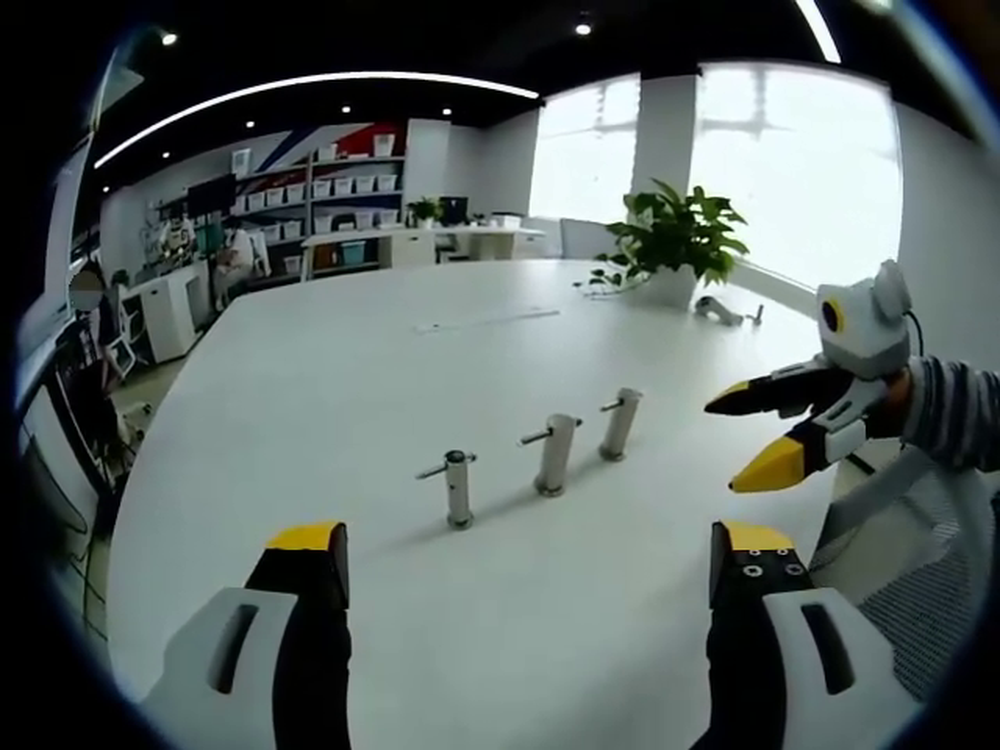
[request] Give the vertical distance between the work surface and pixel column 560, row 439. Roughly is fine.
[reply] 56 mm.
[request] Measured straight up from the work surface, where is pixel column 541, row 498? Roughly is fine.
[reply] 0 mm.
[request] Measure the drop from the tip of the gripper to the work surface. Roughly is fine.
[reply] 87 mm.
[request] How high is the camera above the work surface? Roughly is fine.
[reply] 194 mm.
